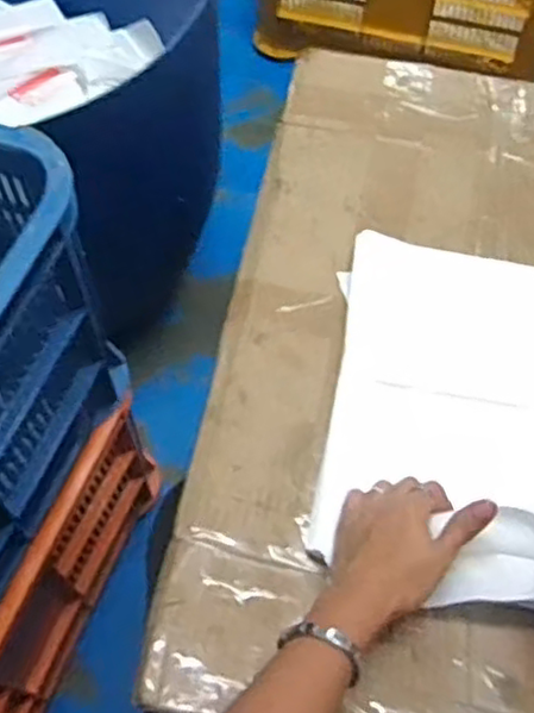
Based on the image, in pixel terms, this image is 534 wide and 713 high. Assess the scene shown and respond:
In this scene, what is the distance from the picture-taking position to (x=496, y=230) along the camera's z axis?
0.769m

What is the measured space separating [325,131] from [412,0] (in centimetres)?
53.4

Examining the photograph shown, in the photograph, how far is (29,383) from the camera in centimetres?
56.0

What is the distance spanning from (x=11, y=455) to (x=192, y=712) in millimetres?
222

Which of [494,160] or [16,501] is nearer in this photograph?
[16,501]

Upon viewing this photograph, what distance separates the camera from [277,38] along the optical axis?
135.0 cm

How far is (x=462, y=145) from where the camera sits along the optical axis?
0.812 m

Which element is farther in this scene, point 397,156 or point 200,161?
point 200,161

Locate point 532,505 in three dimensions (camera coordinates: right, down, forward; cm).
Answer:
(20.7, 11.5, 62.8)

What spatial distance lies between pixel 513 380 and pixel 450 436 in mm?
80

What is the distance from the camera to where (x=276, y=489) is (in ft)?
2.085

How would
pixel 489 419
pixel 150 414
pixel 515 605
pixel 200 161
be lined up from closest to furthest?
pixel 515 605, pixel 489 419, pixel 200 161, pixel 150 414

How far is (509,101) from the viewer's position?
839mm

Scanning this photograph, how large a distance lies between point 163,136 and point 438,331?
1.115ft

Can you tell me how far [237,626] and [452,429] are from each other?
23.6 cm

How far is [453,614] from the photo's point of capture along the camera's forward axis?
59.7cm

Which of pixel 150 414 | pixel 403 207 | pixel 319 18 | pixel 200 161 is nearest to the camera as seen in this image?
pixel 403 207

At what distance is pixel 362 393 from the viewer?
667mm

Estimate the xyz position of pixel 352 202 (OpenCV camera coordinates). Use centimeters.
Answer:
(8.5, -15.4, 77.5)

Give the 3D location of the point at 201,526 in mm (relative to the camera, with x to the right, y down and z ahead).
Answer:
(-51, 132, 615)

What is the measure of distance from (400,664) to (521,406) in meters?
0.235

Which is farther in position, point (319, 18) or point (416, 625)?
point (319, 18)

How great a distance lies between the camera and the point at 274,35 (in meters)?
1.345
